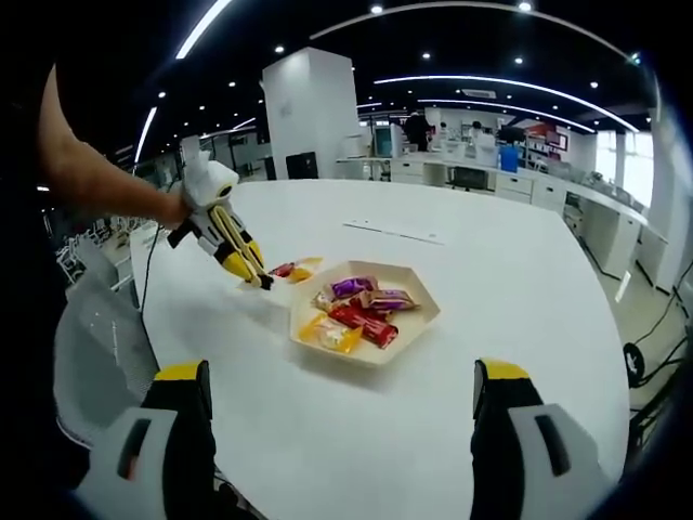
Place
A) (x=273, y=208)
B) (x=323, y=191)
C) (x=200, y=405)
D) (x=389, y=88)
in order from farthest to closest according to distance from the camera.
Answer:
(x=389, y=88) > (x=323, y=191) > (x=273, y=208) > (x=200, y=405)

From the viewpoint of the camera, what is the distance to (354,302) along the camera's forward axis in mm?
328

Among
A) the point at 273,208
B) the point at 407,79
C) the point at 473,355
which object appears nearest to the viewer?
the point at 473,355

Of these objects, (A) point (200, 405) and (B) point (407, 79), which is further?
(B) point (407, 79)

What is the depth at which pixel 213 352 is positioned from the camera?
0.926 ft

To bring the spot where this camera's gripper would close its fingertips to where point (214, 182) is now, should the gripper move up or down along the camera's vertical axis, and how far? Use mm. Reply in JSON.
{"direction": "up", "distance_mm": 167}

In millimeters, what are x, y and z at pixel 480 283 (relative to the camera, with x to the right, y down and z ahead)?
(250, 38, 361)

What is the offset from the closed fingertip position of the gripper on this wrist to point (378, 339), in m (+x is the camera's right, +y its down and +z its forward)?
(0.033, 0.041, 0.145)

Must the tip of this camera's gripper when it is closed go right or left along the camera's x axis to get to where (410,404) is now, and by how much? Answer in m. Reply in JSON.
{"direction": "right", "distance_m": 0.061}

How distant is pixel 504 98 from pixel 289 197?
6.64 meters

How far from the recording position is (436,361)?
0.24 m

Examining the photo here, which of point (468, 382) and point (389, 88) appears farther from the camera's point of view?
point (389, 88)

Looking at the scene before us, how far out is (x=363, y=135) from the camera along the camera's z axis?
2.58 meters

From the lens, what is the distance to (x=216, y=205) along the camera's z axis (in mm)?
304

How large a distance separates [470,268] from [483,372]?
0.38 m

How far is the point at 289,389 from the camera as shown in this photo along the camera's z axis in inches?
9.13

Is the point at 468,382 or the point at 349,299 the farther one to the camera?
the point at 349,299

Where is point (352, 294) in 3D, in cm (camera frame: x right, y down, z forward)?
(1.5, 4.9, 35.1)

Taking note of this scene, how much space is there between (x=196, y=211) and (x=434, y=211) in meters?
0.67

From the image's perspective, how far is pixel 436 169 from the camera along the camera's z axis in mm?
2475

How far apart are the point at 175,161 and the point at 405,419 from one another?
706.5cm

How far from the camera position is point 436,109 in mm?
4888

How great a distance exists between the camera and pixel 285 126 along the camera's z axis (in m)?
2.86

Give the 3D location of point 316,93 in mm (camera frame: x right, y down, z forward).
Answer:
(-352, -2275, 2446)

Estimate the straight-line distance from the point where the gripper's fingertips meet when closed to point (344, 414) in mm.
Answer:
128

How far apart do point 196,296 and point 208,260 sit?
6.91 inches

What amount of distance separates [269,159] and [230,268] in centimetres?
385.5
